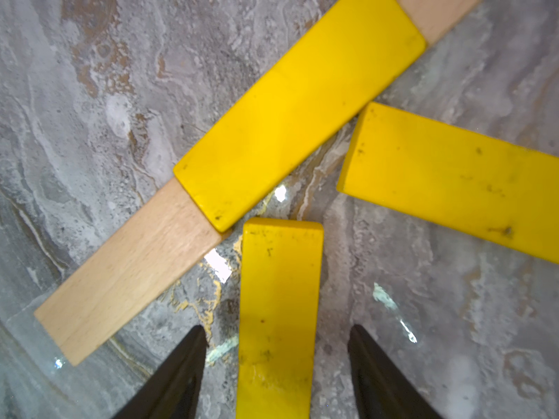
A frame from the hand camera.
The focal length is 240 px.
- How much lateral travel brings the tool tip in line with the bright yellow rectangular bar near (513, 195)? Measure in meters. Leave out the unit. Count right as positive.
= +0.075
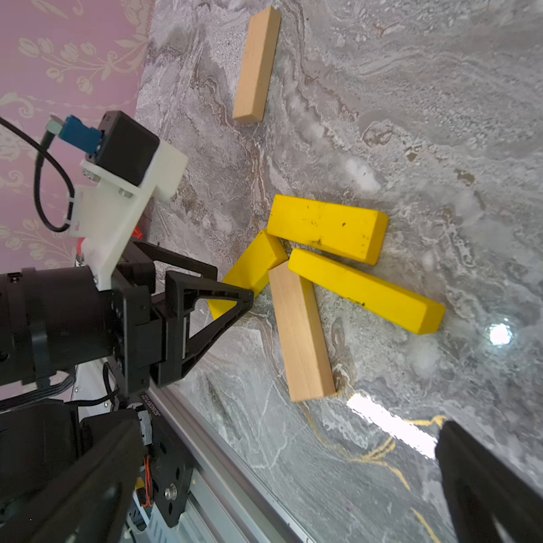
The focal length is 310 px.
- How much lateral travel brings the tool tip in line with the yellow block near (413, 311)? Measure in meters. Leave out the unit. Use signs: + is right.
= +0.060
